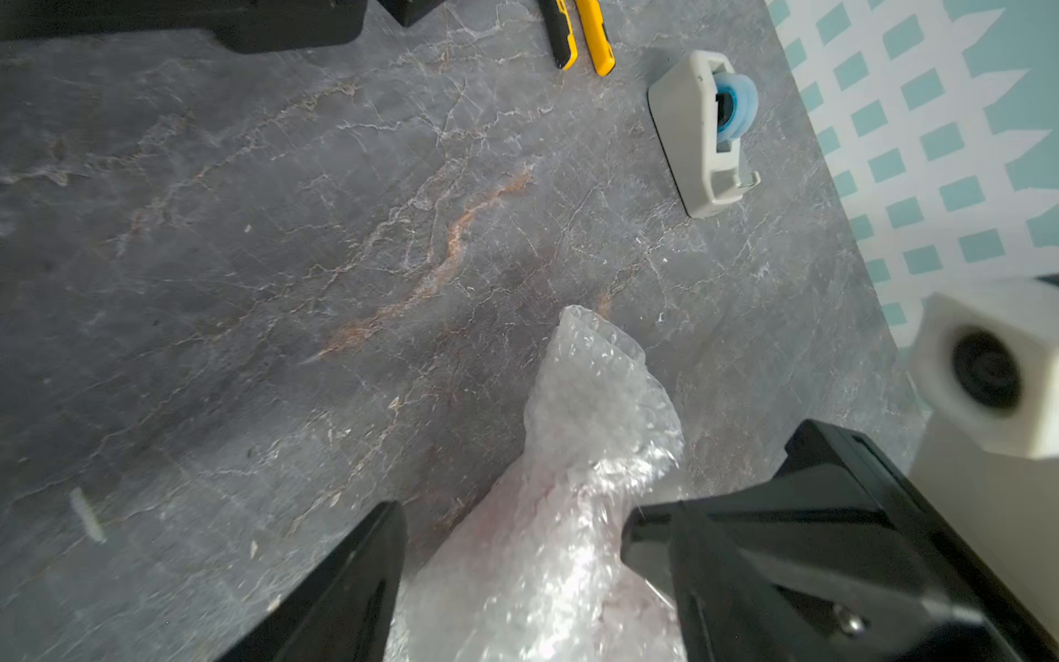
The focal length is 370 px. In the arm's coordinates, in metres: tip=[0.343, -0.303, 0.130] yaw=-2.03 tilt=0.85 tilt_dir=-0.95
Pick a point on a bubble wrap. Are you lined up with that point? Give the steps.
Bubble wrap: pixel (527, 589)
Where the gripper would land, going straight down: (431, 479)
Error right in the image ~ 0.014 m
Error up in the image ~ -0.023 m
Image right, in the arm's axes = (cos(yaw), sin(yaw)) = (cos(-2.03), sin(-2.03)) = (-0.443, -0.896)
Image up, in the arm's axes = (-sin(yaw), cos(yaw)) = (0.896, -0.443)
Move = error right * image right + error up * image up = 0.014 * (-0.443, -0.896) + (-0.023) * (0.896, -0.443) = (-0.027, -0.002) m
New position = tip + move = (0.343, -0.303) + (-0.027, -0.002) = (0.316, -0.305) m
Length of the move = sqrt((-0.027)**2 + (-0.002)**2) = 0.027 m
Lined up (within 0.02 m)? 0.027 >= 0.02, so no
